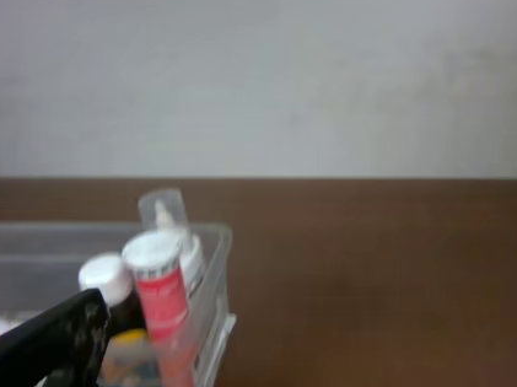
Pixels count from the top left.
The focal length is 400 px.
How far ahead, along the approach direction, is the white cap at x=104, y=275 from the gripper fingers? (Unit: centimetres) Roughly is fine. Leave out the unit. 13
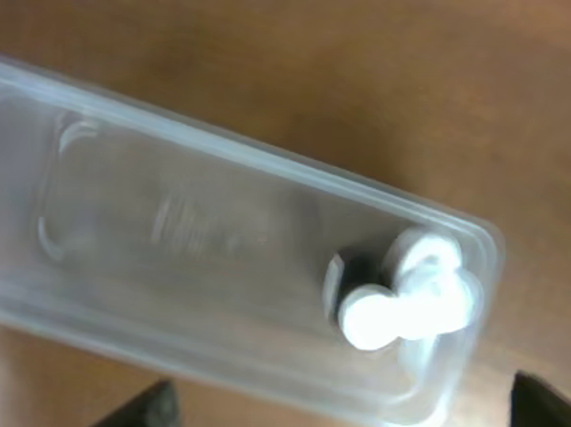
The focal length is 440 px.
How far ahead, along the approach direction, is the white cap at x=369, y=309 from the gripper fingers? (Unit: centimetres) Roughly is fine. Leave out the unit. 13
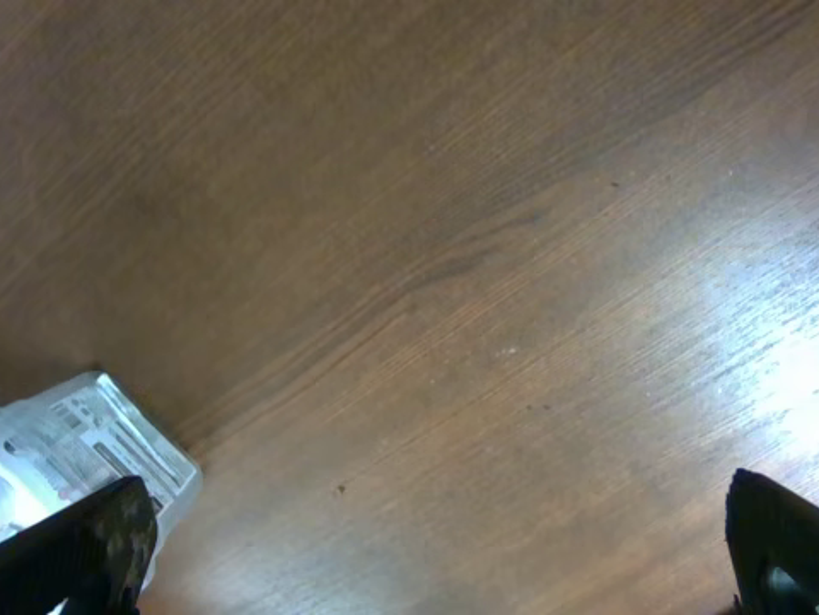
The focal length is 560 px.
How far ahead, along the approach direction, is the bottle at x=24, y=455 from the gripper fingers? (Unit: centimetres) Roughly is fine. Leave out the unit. 16
